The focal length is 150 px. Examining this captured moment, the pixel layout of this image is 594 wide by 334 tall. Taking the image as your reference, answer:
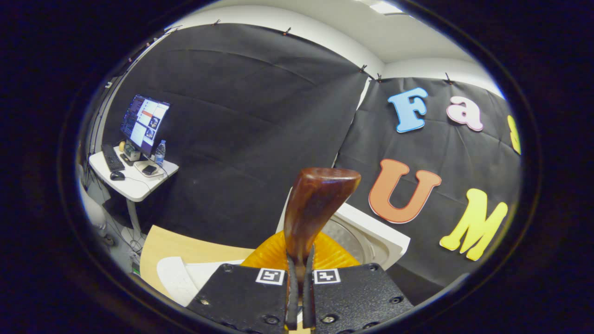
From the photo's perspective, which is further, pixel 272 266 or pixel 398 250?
pixel 398 250

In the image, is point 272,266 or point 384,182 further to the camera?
point 384,182

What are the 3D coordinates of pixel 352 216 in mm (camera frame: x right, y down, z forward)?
(71, 69, 180)

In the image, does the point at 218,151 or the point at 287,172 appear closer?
the point at 287,172

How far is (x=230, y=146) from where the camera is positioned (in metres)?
0.980

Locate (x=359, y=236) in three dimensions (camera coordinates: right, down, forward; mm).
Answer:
(81, 98, 166)

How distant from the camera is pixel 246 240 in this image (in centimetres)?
88.9

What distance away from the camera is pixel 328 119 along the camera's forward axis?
0.820m

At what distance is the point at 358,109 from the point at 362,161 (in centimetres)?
44.3

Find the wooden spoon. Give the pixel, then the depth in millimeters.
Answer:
(318,208), 79 millimeters

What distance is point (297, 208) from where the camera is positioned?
8.1 centimetres

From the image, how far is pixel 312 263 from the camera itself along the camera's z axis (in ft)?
0.266

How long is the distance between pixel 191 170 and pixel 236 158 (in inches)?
14.15

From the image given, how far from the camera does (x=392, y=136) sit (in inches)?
26.00

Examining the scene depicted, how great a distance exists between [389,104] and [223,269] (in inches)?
41.26

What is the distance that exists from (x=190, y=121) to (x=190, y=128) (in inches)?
2.18

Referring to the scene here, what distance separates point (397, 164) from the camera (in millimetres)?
601

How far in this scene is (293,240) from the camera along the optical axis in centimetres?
9.0
